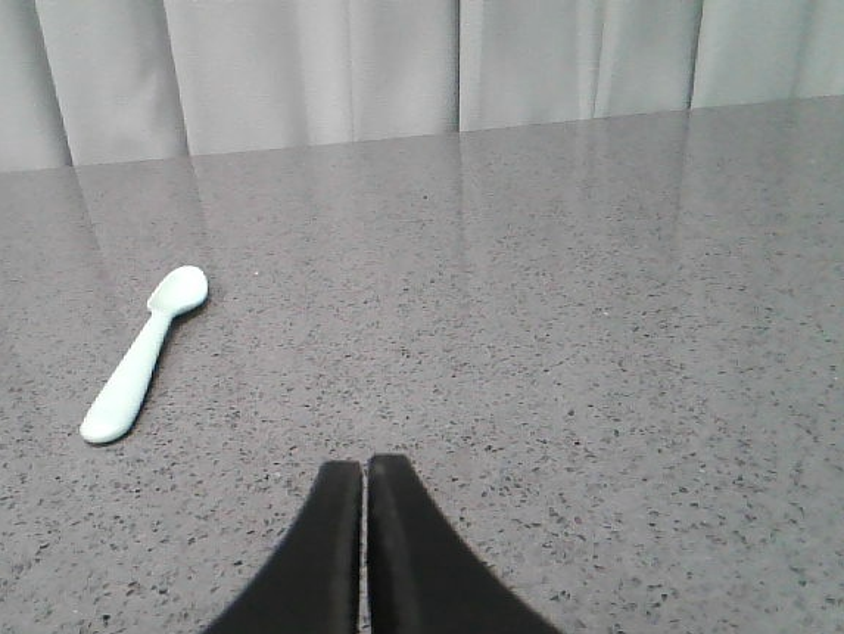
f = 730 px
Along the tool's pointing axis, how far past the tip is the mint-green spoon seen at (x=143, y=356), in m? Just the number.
0.229

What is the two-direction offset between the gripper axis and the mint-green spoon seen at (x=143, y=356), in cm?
left: 10.1; down: 7.5

